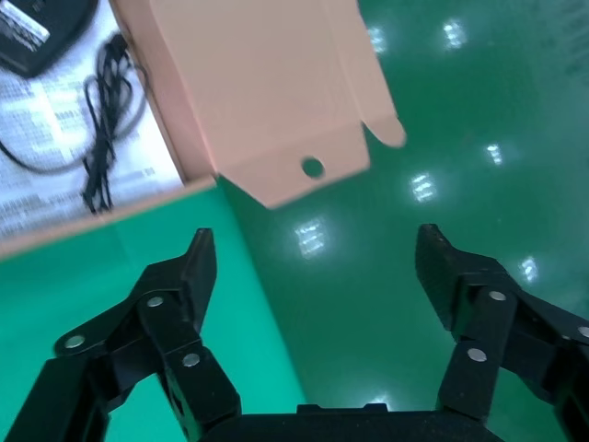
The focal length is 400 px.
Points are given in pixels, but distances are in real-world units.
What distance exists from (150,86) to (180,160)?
7.0cm

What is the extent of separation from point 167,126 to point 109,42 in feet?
0.268

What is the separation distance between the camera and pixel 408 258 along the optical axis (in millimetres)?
484

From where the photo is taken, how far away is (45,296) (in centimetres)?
29.4

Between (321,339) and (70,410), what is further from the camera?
(321,339)

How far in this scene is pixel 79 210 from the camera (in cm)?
31.2

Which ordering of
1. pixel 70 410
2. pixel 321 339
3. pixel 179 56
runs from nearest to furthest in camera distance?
1. pixel 70 410
2. pixel 179 56
3. pixel 321 339

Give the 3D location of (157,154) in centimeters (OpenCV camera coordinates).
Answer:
(-12.0, -5.9, 35.3)

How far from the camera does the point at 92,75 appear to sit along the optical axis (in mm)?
330

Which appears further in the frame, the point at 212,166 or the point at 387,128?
the point at 387,128

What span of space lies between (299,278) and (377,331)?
117 millimetres

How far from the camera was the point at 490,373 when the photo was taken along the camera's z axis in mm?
81

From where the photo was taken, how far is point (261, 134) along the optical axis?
1.163 ft

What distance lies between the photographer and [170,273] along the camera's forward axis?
0.396 feet

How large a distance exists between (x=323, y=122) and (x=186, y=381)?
1.141 feet

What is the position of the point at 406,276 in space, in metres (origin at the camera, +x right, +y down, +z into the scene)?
(0.133, 0.067, 0.480)

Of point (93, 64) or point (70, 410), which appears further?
point (93, 64)

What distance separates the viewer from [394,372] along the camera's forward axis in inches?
17.98

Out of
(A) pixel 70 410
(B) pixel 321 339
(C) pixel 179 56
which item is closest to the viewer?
(A) pixel 70 410

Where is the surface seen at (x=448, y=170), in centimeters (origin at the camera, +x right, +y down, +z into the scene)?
(20.2, -6.6, 52.7)

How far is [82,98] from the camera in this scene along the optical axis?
32.4 cm

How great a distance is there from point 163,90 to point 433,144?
0.340 m
